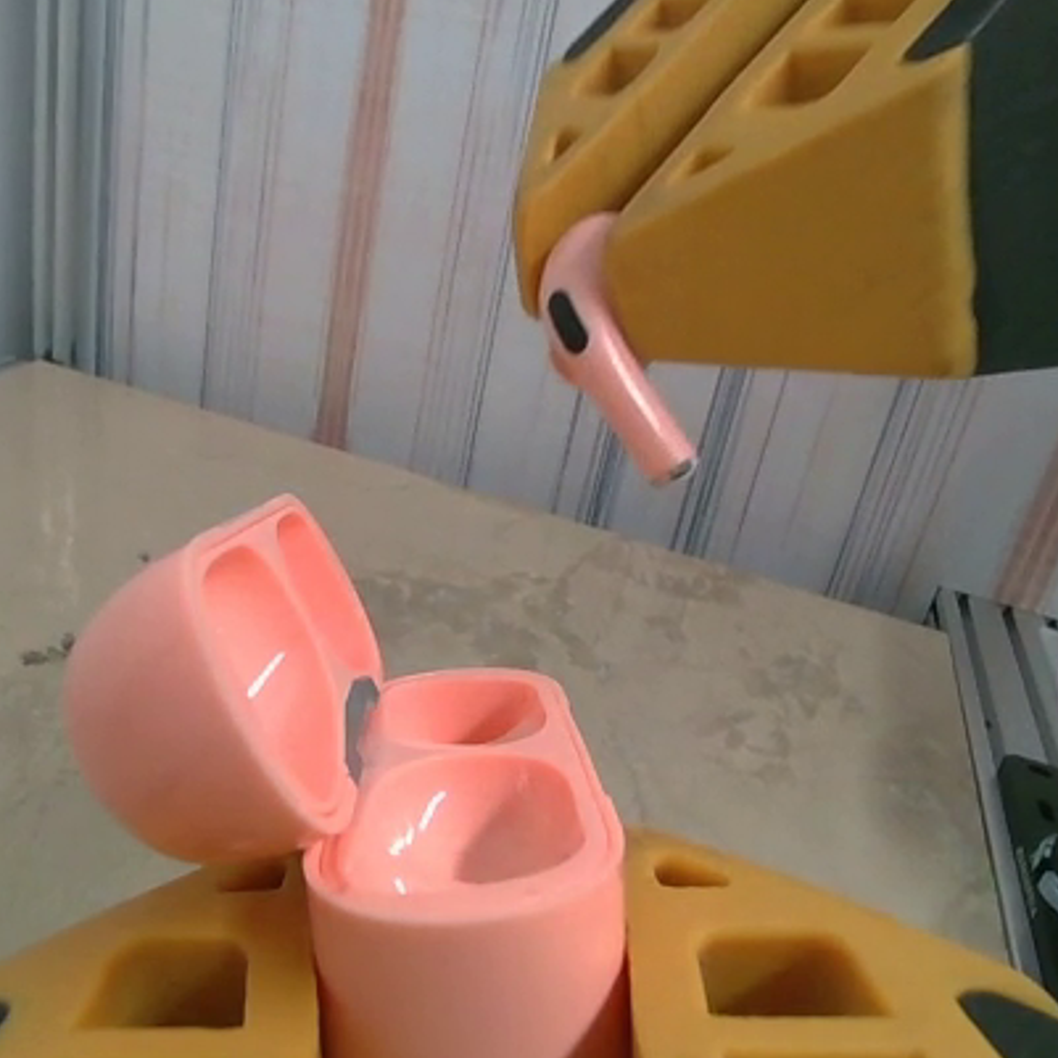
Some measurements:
<question>If the earbud at 594,360 were pushed sideways until it fit snugly against the lid, which way would it travel in the photo, left or right?
[a] right
[b] left</question>
<answer>b</answer>
<question>Which way in the image would the lid need to slide to cover the earbud at 594,360, right or left?
[a] right
[b] left</question>
<answer>a</answer>
<question>Of the statements the earbud at 594,360 is nearer or the lid is nearer, regarding closeness to the lens, which one is an error?
[a] the earbud is nearer
[b] the lid is nearer</question>
<answer>a</answer>
<question>First claim: the earbud at 594,360 is nearer the camera than the lid. Second claim: the lid is nearer the camera than the earbud at 594,360. Which is false, the second claim or the first claim?
[a] the second claim
[b] the first claim</question>
<answer>b</answer>
